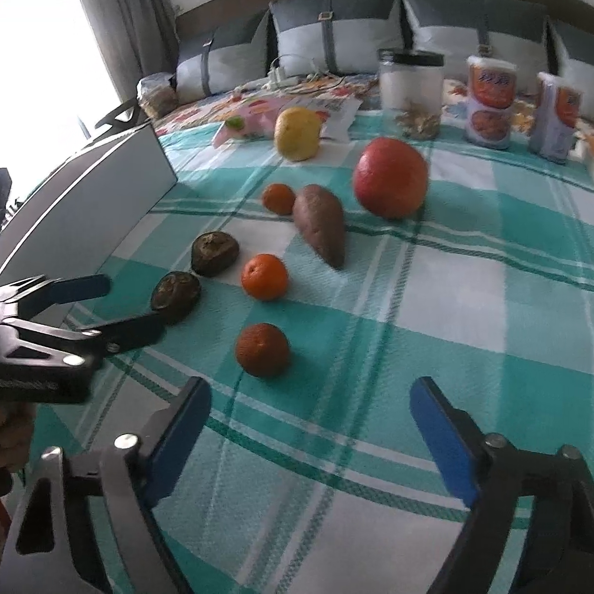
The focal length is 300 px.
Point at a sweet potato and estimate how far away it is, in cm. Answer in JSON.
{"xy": [319, 214], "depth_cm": 20.6}
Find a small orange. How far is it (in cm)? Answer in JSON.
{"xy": [263, 275], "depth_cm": 19.0}
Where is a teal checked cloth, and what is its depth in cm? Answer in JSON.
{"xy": [539, 301], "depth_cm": 15.9}
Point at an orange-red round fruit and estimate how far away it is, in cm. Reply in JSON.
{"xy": [390, 171], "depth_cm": 19.0}
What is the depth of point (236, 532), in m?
0.117
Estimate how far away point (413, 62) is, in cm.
23.9
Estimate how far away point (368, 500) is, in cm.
11.9
